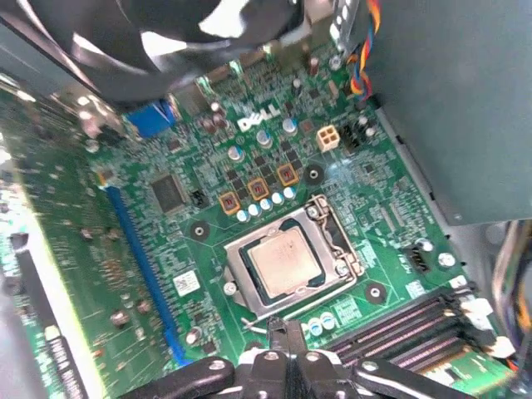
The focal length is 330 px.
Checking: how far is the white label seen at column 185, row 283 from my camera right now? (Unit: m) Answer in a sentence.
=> The range from the camera to the white label seen at column 185, row 283 is 0.192 meters.
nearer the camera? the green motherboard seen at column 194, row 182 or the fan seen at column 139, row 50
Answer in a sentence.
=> Comparing how far the green motherboard seen at column 194, row 182 and the fan seen at column 139, row 50 are from the camera, the nearer is the fan.
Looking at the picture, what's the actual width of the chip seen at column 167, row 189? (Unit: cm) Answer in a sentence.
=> The real-world width of the chip seen at column 167, row 189 is close to 1.6 centimeters.
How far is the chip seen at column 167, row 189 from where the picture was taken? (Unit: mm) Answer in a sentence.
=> The distance from the camera to the chip seen at column 167, row 189 is 198 millimeters.
